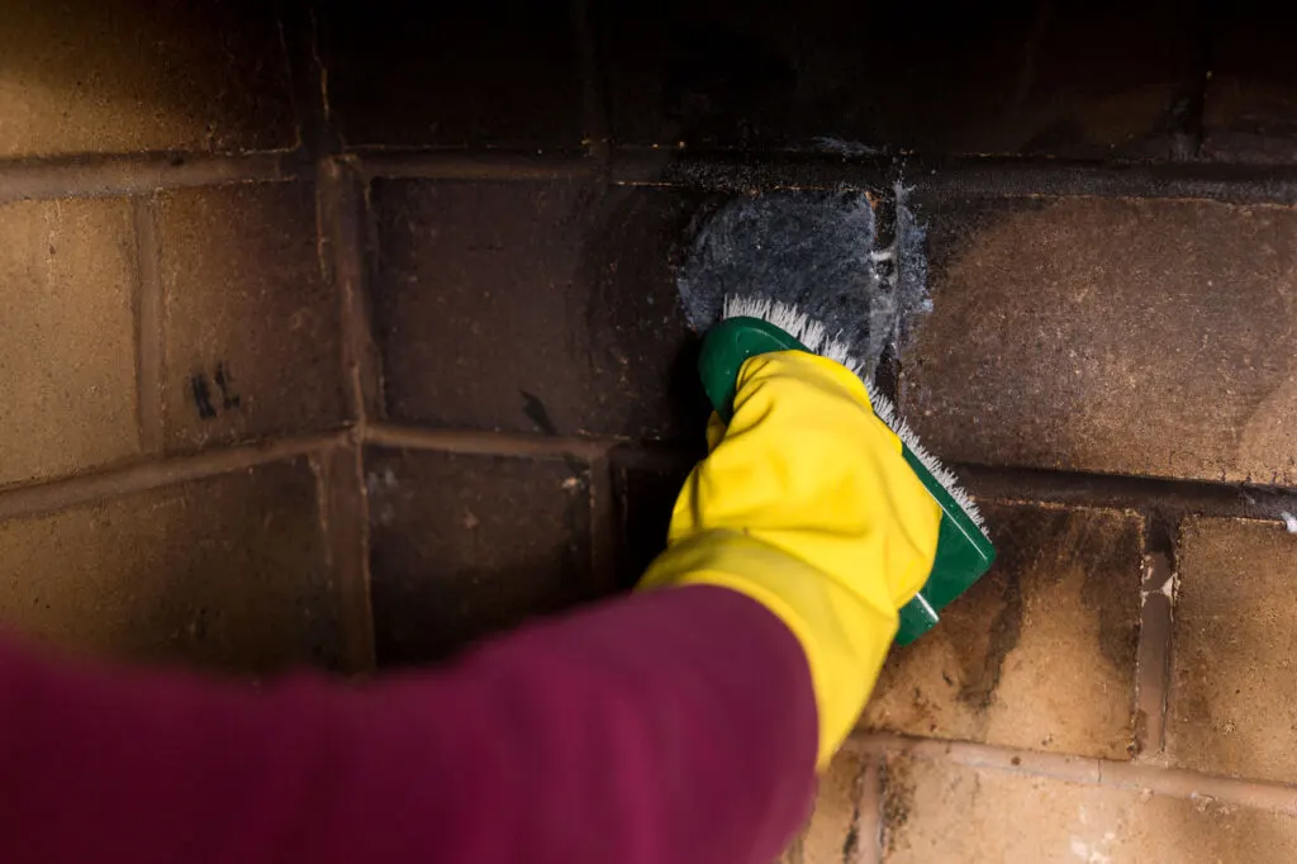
Relative to the camera, the yellow rubber glove seen at <808, 523> sits at a depth of 89 centimeters.
Relative to the camera, the surface at <1246, 554> sits at a depth of 100 centimeters.
Relative to the camera, the green scrub brush seen at <944, 488> sits at a depth of 99 centimeters.
Relative to the camera, the surface at <290, 56> sits at a depth of 108 centimeters.
Relative to the camera, the surface at <846, 454> sits at a depth of 90 centimeters.
Relative to the camera, the surface at <689, 143> sits at a depth of 104 centimeters.
The distance of the green scrub brush seen at <944, 488> from the yellow rubber glove seen at <808, 523> is about 12 centimeters.
Going straight from the surface at <689, 143> to the surface at <1246, 554> covers 37 centimeters.
